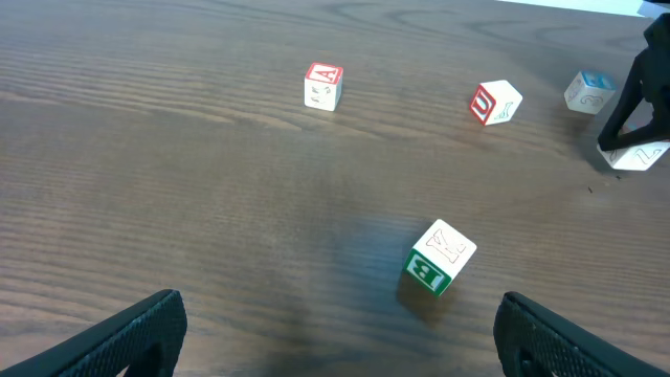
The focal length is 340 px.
The left/right gap between the gripper fingers and the green-sided block located at (443,250) measures 6.5cm right.
The left/right gap between the gripper fingers and the white-and-red block located at (496,100) measures 14.6cm right.
The gripper's vertical error to the white-and-red block located at (496,100), expressed in its own frame, is 0.9cm up.
Along where the gripper points, the separation between its tips and the white-and-red block located at (496,100) is 24.4cm.
